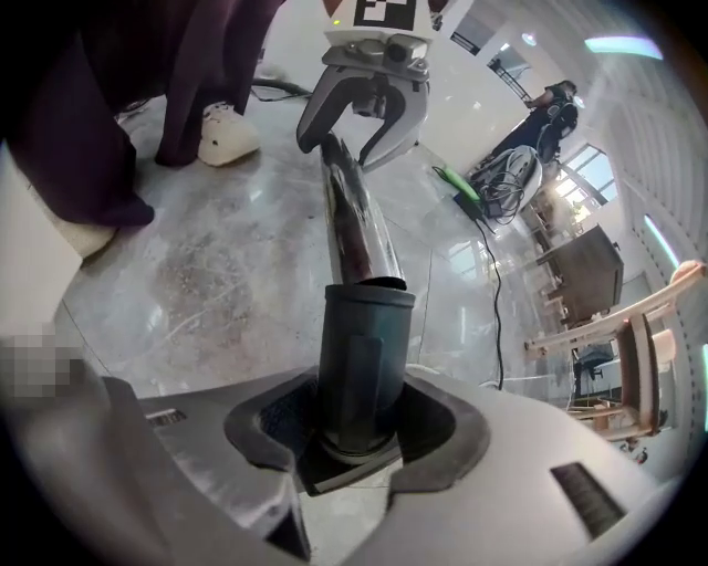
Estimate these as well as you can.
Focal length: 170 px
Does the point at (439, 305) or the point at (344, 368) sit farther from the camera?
The point at (439, 305).
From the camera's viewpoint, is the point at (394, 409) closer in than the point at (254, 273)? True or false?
True.
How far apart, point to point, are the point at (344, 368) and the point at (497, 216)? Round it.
104 centimeters.
